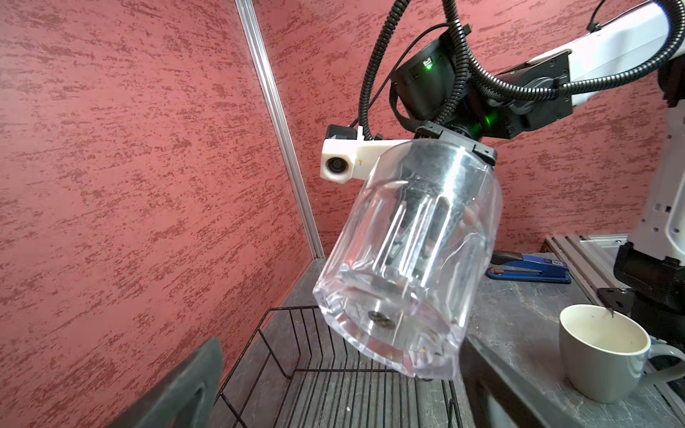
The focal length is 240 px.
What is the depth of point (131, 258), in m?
0.399
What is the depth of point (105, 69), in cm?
38.6
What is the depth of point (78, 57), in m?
0.358
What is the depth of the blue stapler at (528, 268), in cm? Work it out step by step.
True size ≈ 5.6 cm
Edges: (528, 281), (529, 255)
Apparent size = √((529 - 528)² + (281 - 255)²) = 26 px
Distance = focal length · true size / apparent size = 240 · 5.6 / 26 = 51.7 cm
